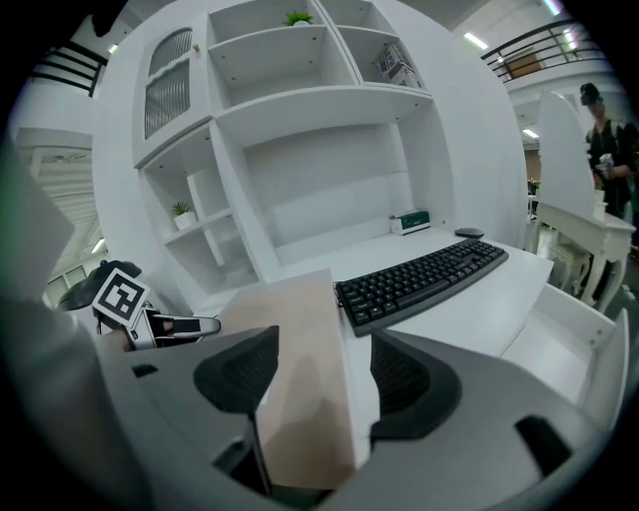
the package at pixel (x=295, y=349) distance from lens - 15 centimeters
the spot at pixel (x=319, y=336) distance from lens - 16 centimeters
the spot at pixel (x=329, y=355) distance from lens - 14 centimeters
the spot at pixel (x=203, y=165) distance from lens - 43 centimeters
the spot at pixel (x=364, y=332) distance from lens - 21 centimeters
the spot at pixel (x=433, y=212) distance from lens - 55 centimeters
